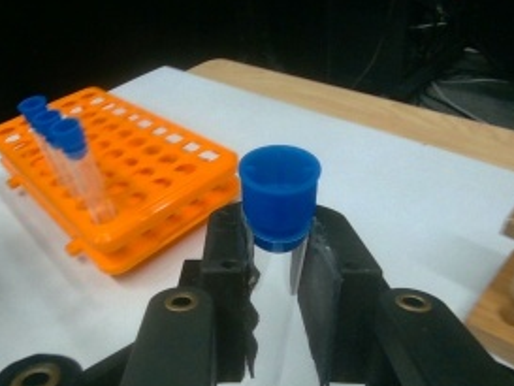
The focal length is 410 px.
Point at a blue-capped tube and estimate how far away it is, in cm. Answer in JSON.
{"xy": [64, 130], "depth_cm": 22.3}
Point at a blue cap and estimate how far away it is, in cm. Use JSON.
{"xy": [279, 168], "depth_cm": 7.0}
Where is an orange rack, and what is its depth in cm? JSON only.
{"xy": [168, 170], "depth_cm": 30.2}
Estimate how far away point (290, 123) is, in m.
0.423
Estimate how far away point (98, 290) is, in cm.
28.4
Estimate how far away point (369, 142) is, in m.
0.376
